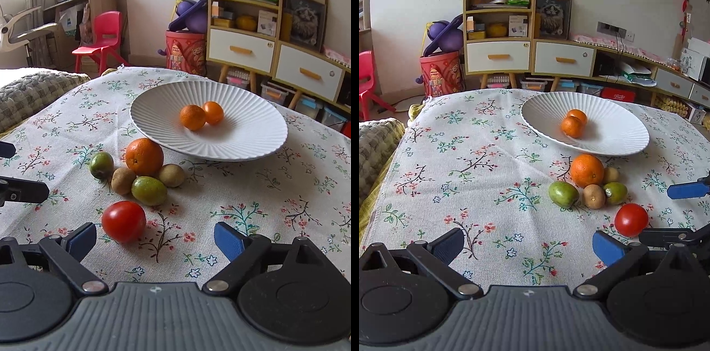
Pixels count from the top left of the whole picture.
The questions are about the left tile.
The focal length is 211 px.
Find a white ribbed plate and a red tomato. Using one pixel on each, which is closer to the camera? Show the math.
White ribbed plate: pixel (157, 111), depth: about 28.7 cm
Red tomato: pixel (124, 221), depth: about 15.9 cm
Comparison: 15.9 < 28.7
Closer: red tomato
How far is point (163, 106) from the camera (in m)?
0.298
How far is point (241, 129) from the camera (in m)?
0.272
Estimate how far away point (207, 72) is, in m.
1.246
